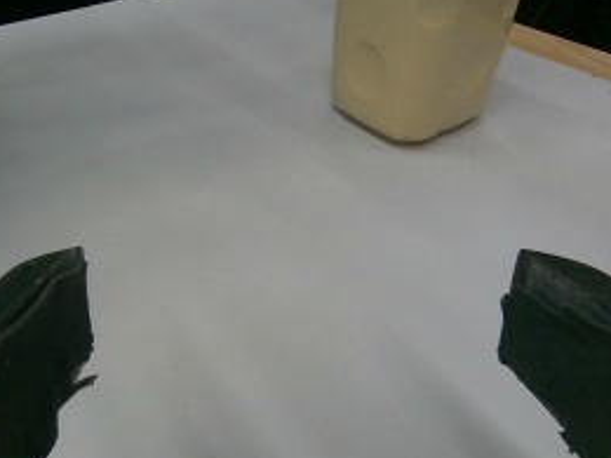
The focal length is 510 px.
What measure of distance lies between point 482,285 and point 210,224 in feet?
0.444

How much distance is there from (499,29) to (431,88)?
5.2 cm

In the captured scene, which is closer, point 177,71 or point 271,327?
point 271,327

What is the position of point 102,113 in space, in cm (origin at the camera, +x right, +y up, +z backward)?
(-14.5, 8.2, -35.1)

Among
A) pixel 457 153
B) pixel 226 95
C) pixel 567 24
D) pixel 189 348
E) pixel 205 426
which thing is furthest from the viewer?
pixel 567 24

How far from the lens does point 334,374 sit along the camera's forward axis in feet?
0.662

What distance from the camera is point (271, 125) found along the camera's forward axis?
343mm

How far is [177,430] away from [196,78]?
0.288 meters

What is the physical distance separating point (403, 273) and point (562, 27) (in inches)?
62.26

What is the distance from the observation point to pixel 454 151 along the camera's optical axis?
1.065 ft

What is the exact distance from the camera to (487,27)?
295 millimetres

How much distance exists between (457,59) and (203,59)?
214mm

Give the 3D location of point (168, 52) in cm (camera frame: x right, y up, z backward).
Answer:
(-11.7, 15.0, -42.8)

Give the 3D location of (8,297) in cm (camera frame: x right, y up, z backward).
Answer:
(-4.4, -1.0, -7.0)

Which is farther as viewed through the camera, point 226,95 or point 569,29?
point 569,29

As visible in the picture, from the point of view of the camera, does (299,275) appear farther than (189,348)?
Yes

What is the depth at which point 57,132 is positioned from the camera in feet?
1.085

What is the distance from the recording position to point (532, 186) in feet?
0.982

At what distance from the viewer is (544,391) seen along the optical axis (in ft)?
0.292

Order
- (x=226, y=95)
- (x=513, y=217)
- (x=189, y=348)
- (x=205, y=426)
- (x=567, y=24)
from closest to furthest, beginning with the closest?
(x=205, y=426) → (x=189, y=348) → (x=513, y=217) → (x=226, y=95) → (x=567, y=24)

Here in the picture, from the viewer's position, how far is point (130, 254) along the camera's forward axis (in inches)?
9.73

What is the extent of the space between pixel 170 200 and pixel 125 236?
35 millimetres

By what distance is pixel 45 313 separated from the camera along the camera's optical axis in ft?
0.238
